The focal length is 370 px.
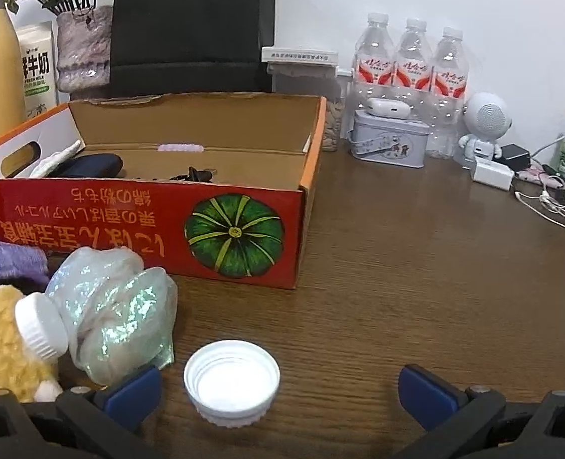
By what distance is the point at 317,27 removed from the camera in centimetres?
56.3

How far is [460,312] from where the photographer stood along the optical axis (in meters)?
0.222

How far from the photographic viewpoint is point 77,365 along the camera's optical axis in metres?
0.138

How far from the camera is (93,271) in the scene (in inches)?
5.85

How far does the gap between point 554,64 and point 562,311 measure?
0.533 meters

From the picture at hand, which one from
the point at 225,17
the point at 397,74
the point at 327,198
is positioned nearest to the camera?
the point at 327,198

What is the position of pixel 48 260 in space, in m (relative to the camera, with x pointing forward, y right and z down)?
(0.243, -0.176, 0.018)

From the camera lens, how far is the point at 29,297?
5.02 inches

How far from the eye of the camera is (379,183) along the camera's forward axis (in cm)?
42.5

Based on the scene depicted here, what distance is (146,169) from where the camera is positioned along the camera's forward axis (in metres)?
0.380

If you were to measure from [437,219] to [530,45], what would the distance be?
453 millimetres

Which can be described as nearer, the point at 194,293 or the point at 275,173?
the point at 194,293

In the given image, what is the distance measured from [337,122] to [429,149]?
173mm

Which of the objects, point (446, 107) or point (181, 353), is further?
point (446, 107)

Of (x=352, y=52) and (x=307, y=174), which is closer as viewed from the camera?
(x=307, y=174)

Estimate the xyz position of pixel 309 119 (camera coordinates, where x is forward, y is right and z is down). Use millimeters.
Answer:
(391, 29, -119)

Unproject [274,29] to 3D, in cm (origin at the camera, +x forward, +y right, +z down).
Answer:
(56.4, -1.3, -33.7)

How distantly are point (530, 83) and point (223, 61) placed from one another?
522 millimetres

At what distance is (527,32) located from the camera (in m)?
0.485

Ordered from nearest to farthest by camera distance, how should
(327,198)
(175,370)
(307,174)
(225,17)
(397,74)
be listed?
(175,370)
(307,174)
(327,198)
(225,17)
(397,74)

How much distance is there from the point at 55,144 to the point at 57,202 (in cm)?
23.1

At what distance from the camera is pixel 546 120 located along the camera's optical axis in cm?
54.8

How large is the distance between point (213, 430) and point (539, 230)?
0.401 m
